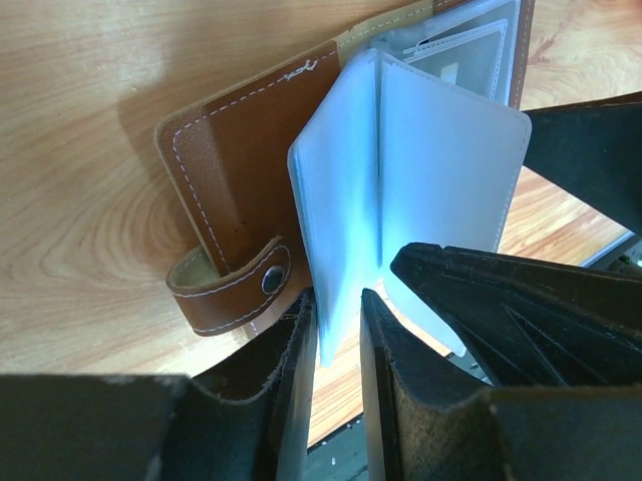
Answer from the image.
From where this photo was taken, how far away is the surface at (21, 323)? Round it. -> 12 cm
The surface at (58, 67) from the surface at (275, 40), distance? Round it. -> 5 cm
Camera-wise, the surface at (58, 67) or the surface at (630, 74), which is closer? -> the surface at (58, 67)
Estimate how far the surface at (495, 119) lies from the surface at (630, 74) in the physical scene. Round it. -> 24 cm
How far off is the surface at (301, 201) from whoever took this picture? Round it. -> 10 cm
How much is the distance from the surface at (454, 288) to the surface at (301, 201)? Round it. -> 5 cm
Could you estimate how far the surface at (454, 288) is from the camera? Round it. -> 12 cm
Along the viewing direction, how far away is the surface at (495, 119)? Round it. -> 11 cm
